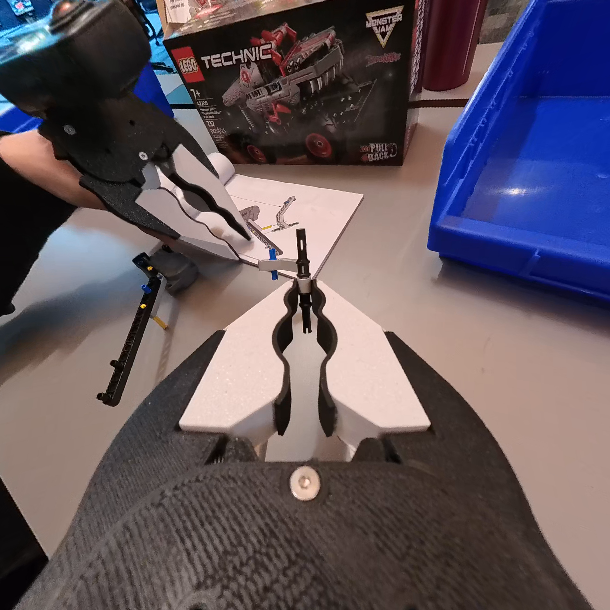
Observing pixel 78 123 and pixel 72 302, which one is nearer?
pixel 78 123

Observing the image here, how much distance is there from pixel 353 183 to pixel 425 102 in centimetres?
17.9

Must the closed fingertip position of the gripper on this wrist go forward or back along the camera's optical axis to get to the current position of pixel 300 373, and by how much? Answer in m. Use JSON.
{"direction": "forward", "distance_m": 0.051}

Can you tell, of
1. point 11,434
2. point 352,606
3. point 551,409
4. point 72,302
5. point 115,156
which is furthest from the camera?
point 72,302

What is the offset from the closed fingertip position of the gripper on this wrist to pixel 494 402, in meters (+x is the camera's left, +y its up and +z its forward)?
(-0.122, -0.077, 0.012)

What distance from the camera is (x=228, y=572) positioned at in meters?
0.039

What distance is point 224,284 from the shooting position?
0.271 meters

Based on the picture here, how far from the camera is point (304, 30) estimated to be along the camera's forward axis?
0.227 meters

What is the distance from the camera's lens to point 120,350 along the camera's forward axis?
258 millimetres

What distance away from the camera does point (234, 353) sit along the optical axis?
8.4 centimetres

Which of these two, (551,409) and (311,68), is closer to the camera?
(551,409)

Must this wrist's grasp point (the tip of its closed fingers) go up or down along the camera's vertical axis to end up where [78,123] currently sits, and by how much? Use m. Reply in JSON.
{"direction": "up", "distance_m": 0.109}

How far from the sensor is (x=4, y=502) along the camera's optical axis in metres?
0.214

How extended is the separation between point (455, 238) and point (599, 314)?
0.110 m

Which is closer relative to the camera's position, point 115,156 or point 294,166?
point 115,156

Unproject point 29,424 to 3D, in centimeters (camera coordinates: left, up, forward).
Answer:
(25.7, -11.2, 23.9)

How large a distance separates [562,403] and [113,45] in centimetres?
30.9

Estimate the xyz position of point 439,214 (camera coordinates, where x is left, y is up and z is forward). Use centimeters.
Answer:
(-9.4, 6.3, 18.0)

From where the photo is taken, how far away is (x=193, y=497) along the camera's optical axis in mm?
47

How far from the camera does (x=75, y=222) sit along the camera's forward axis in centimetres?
41.3

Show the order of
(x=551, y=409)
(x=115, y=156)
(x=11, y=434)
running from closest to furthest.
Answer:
(x=551, y=409), (x=115, y=156), (x=11, y=434)

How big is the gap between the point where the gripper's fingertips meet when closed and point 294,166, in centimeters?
26.3

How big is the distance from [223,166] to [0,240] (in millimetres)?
237

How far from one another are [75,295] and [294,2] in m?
0.389

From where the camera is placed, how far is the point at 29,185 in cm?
20.6

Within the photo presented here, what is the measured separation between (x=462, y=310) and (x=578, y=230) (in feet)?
0.389

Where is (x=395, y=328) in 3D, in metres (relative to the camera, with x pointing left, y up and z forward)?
(-0.072, -0.019, 0.204)
